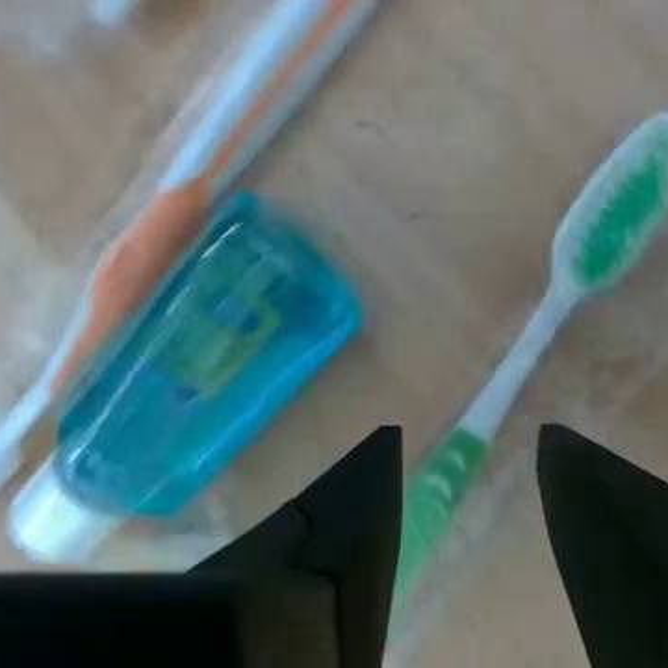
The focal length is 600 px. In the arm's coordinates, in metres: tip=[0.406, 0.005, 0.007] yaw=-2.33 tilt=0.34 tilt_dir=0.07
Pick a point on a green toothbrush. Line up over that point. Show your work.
Green toothbrush: pixel (557, 318)
Spot straight below the gripper: (481, 420)
Gap right in the picture ≈ 0.015 m
Gap up in the picture ≈ 0.022 m
Picture right, in the arm's axes = (cos(yaw), sin(yaw)) = (cos(-2.33), sin(-2.33)) = (-0.688, -0.725)
Picture up, in the arm's axes = (-sin(yaw), cos(yaw)) = (0.725, -0.688)
Move = gap right × picture right + gap up × picture up = 0.015 × (-0.688, -0.725) + 0.022 × (0.725, -0.688) = (0.006, -0.026) m
Goal = tip + move = (0.406, 0.005) + (0.006, -0.026) = (0.412, -0.021) m
Length of the move = √(0.006² + (-0.026)²) = 0.027 m
Lined up to begin with (within 0.02 m)? 0.027 ≥ 0.02, so no
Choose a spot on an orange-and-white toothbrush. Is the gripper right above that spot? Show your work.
Orange-and-white toothbrush: pixel (166, 195)
Spot straight below the gripper: (481, 420)
Gap right in the picture ≈ -0.069 m
Gap up in the picture ≈ 0.048 m
Picture right, in the arm's axes = (cos(yaw), sin(yaw)) = (cos(-2.33), sin(-2.33)) = (-0.688, -0.725)
Picture up, in the arm's axes = (-sin(yaw), cos(yaw)) = (0.725, -0.688)
Move = gap right × picture right + gap up × picture up = -0.069 × (-0.688, -0.725) + 0.048 × (0.725, -0.688) = (0.082, 0.017) m
Goal = tip + move = (0.406, 0.005) + (0.082, 0.017) = (0.488, 0.022) m
Length of the move = √(0.082² + 0.017²) = 0.084 m
Lined up (within 0.02 m)? 0.084 ≥ 0.02, so no
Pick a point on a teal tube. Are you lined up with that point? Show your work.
Teal tube: pixel (193, 362)
Spot straight below the gripper: (481, 420)
Gap right in the picture ≈ -0.058 m
Gap up in the picture ≈ 0.012 m
Picture right, in the arm's axes = (cos(yaw), sin(yaw)) = (cos(-2.33), sin(-2.33)) = (-0.688, -0.725)
Picture up, in the arm's axes = (-sin(yaw), cos(yaw)) = (0.725, -0.688)
Move = gap right × picture right + gap up × picture up = -0.058 × (-0.688, -0.725) + 0.012 × (0.725, -0.688) = (0.049, 0.034) m
Goal = tip + move = (0.406, 0.005) + (0.049, 0.034) = (0.455, 0.039) m
Length of the move = √(0.049² + 0.034²) = 0.060 m
Lined up (within 0.02 m)? 0.060 ≥ 0.02, so no
